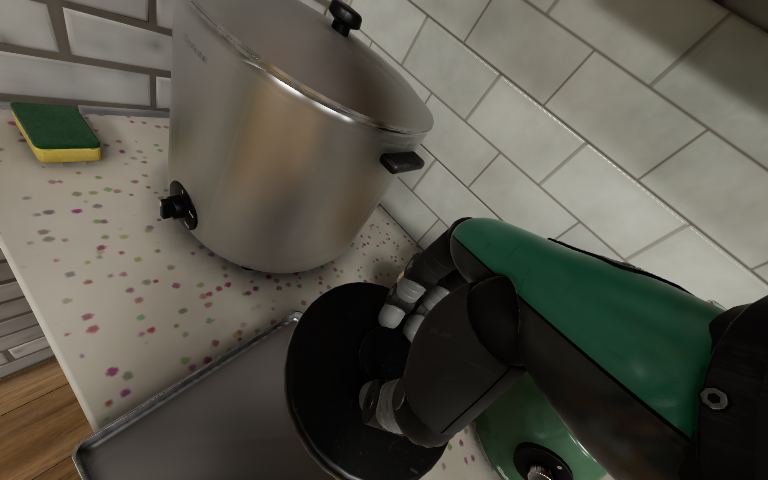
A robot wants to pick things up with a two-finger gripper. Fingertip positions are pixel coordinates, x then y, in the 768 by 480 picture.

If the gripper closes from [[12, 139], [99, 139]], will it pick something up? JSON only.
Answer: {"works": true}

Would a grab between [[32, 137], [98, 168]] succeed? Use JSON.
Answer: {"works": false, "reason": "finger_hits_object"}

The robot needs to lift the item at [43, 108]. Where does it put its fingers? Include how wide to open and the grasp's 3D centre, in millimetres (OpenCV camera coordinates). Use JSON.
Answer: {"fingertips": [[11, 137], [101, 142]], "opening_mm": 87, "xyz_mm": [-483, -148, 403]}

